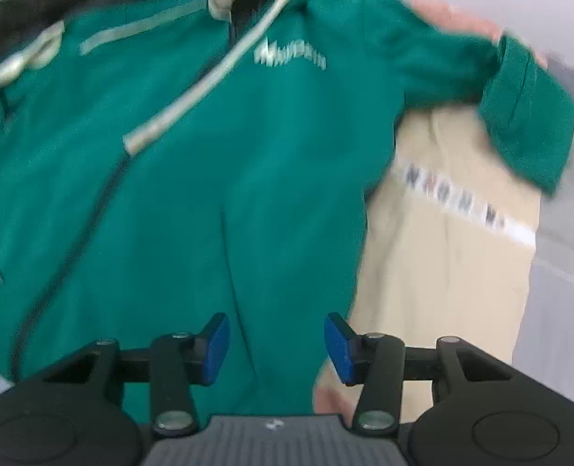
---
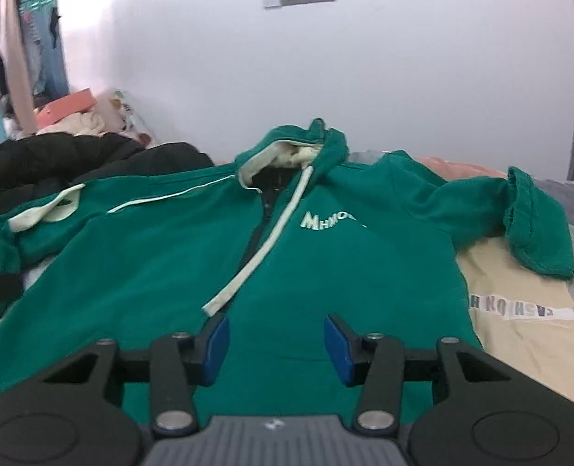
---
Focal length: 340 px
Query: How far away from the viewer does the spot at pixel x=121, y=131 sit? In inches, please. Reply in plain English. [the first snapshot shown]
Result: Depth: 14.2 inches.
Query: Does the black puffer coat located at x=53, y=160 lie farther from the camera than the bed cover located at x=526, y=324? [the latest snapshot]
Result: yep
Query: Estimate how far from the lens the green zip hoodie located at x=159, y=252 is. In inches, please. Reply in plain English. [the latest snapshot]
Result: Looks like 18.4 inches.
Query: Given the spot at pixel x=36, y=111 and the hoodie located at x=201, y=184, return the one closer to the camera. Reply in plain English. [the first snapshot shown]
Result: The closer one is the hoodie located at x=201, y=184.
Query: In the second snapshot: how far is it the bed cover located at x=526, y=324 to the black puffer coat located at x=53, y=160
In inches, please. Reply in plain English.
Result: Around 37.8 inches, point to point.
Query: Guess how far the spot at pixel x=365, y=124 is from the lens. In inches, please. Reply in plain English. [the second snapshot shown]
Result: About 63.2 inches from the camera.
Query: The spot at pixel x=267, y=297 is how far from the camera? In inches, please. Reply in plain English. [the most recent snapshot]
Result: The spot at pixel x=267, y=297 sits about 14.4 inches away.
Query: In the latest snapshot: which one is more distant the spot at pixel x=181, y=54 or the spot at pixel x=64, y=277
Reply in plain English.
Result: The spot at pixel x=181, y=54, I'd say.
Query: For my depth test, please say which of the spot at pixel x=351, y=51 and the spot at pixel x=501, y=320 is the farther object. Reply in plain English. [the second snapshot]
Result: The spot at pixel x=351, y=51 is further.
